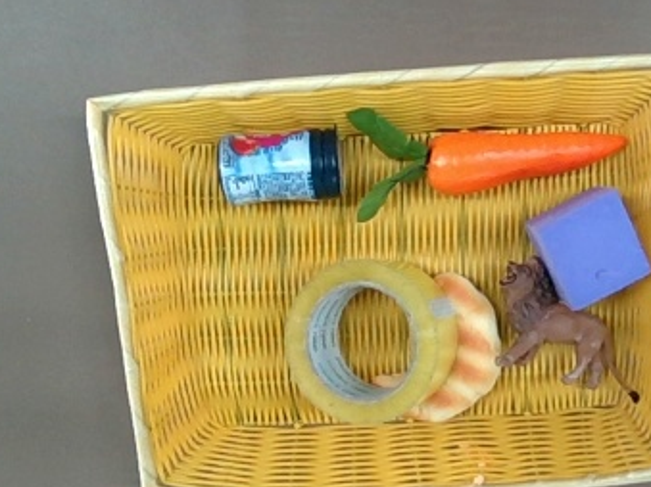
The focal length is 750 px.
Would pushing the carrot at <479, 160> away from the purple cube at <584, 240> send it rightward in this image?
no
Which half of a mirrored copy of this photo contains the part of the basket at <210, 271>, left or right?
right
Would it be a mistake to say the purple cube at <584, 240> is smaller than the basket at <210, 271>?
no
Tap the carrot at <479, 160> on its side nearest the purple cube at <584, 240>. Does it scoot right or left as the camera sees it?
left
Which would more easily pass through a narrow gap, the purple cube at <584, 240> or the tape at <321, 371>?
the purple cube
